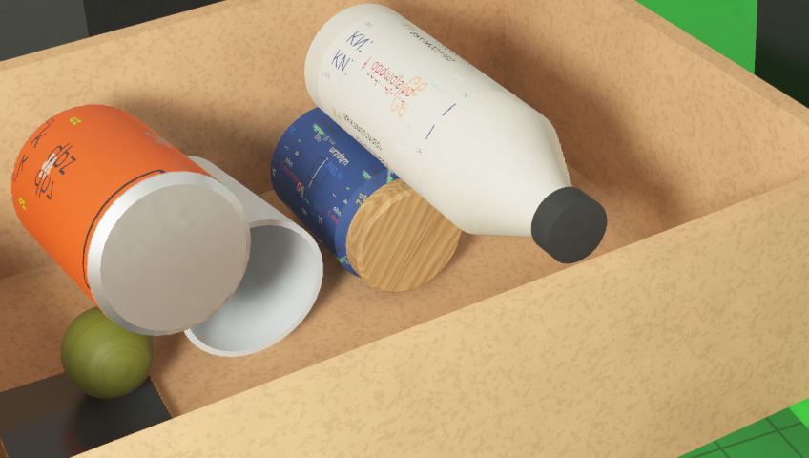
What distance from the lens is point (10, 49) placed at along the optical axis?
2.961 m

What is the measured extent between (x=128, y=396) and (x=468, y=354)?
0.204 meters

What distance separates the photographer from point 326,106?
0.782 meters

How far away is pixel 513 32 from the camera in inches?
35.69

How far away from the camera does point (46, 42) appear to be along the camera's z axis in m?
2.978

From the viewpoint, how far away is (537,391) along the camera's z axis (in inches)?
24.80

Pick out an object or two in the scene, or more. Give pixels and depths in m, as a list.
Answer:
- ball (105, 356): 0.702 m
- can (131, 218): 0.645 m

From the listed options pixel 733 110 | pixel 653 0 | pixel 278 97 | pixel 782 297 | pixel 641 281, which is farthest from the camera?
pixel 653 0

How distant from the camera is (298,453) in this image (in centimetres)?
57.8

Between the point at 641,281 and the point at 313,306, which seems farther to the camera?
the point at 313,306

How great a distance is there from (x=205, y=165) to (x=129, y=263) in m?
0.147

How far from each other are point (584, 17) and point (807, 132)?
172 millimetres

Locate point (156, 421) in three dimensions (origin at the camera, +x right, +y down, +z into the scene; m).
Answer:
(-0.112, 0.087, 0.715)

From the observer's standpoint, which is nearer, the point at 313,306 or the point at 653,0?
the point at 313,306

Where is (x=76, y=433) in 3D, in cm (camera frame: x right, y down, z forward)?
(-14.8, 9.2, 71.0)

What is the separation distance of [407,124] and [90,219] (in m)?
0.152

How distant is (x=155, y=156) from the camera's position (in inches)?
26.34

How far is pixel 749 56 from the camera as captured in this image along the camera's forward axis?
1.003 metres
